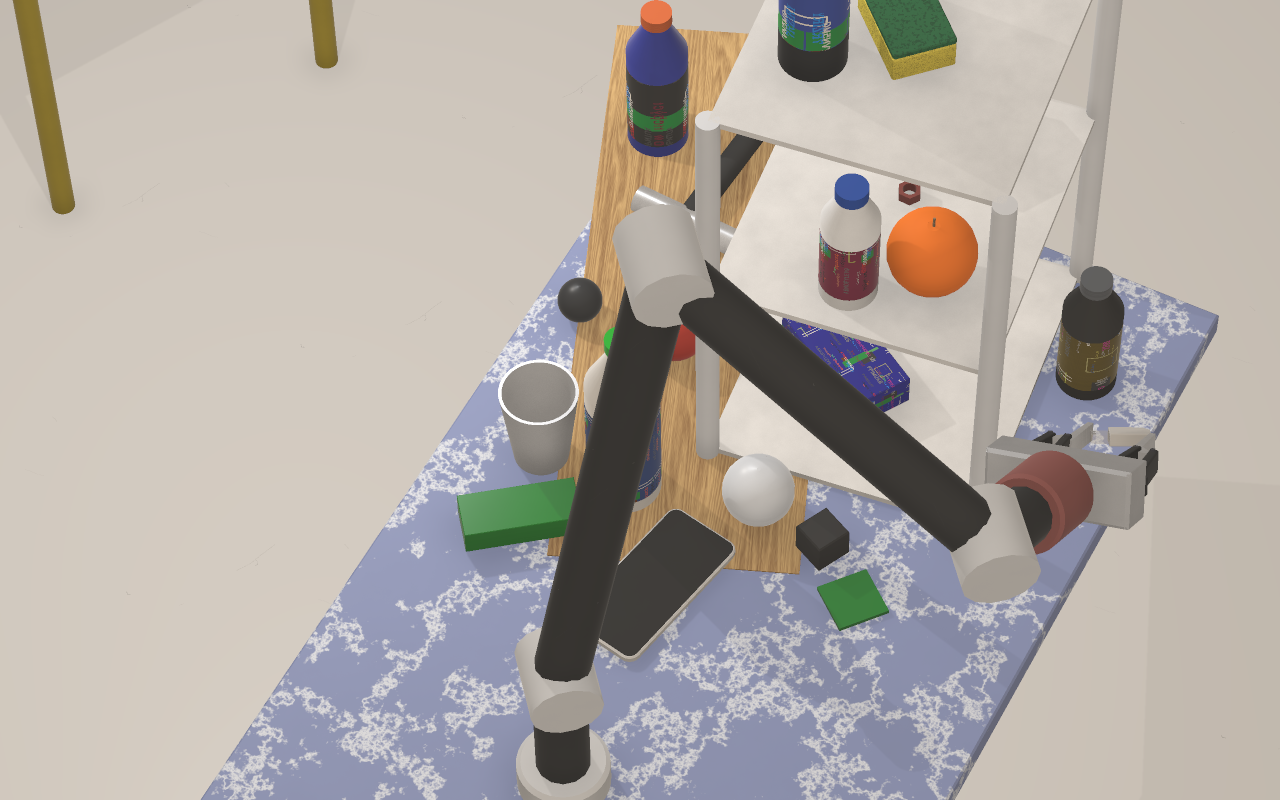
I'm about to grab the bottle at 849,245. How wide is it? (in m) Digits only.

0.05

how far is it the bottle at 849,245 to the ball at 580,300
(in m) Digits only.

0.42

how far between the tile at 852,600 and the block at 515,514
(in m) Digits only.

0.32

